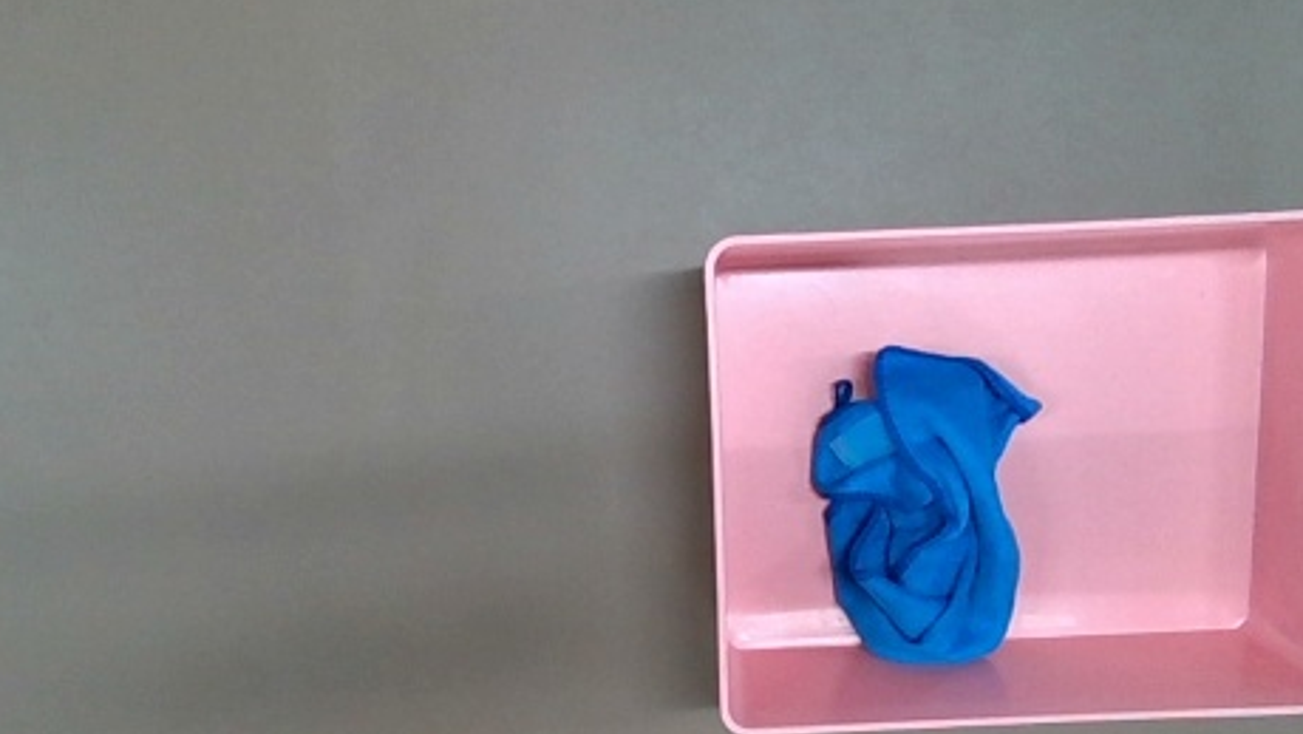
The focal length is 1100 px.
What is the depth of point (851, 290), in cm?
59.5
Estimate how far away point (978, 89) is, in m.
0.572
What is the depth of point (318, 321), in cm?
60.4
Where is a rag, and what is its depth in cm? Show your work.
Location: (924, 505)
Edges: (899, 660), (934, 353)
Size in the image = √((934 - 899)² + (660 - 353)²) = 309 px
True size ≈ 16.8 cm
Depth = focal length · true size / size in the image = 1100 · 16.8 / 309 = 59.8 cm
